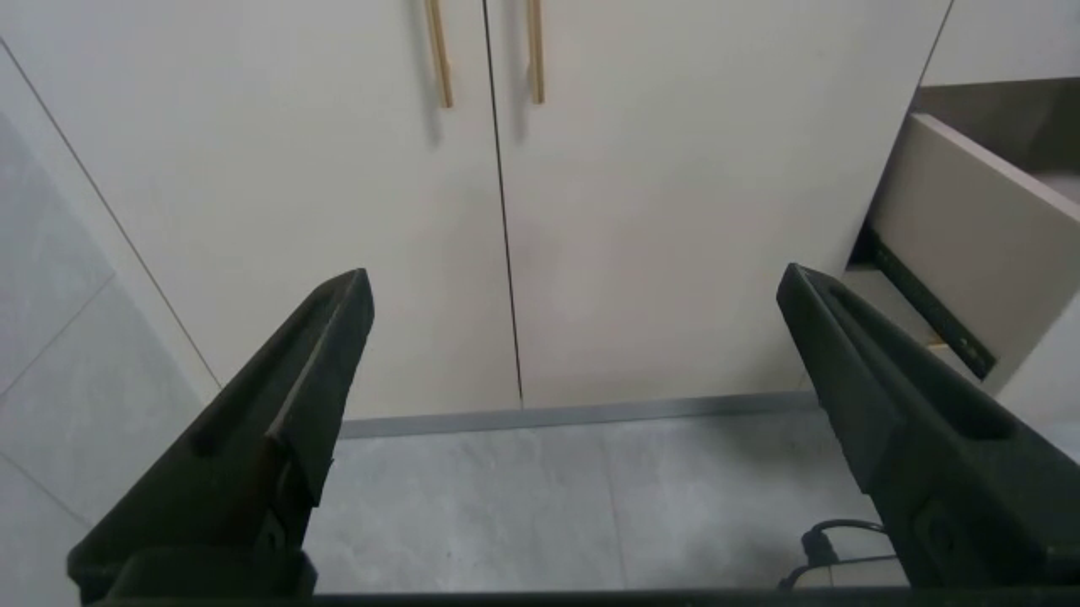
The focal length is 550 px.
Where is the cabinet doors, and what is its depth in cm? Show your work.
Pixel: (677, 201)
Endpoints: (507, 203), (868, 203)
Apparent size = 868 - 507 = 361 px
Physical size ≈ 40.5 cm
Distance from the camera = focal length × physical size / apparent size = 550 × 40.5 / 361 = 61.7 cm
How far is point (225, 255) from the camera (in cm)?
61.2
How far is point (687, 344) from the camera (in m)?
0.748
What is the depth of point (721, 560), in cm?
74.0
